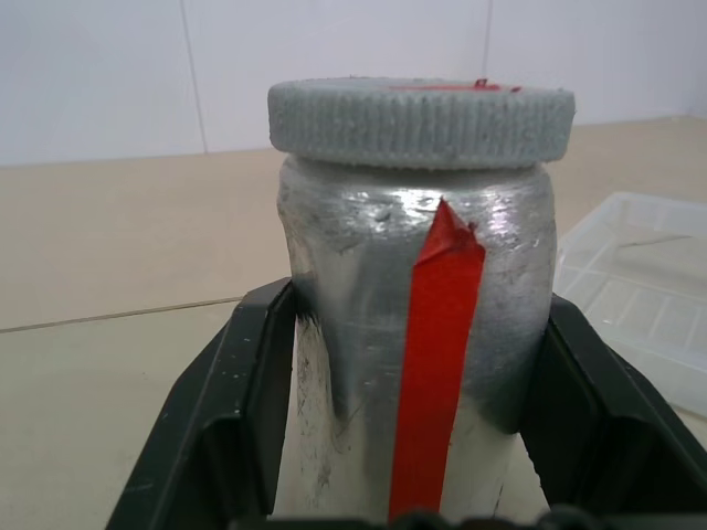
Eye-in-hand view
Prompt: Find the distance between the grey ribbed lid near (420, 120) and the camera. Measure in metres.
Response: Estimated at 0.057 metres.

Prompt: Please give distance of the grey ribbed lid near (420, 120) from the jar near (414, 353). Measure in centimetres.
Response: Close to 3.3 centimetres.

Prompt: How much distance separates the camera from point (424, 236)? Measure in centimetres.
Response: The camera is 6.1 centimetres from point (424, 236).

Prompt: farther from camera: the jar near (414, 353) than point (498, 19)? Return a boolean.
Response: false

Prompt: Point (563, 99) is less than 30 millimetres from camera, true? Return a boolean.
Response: false

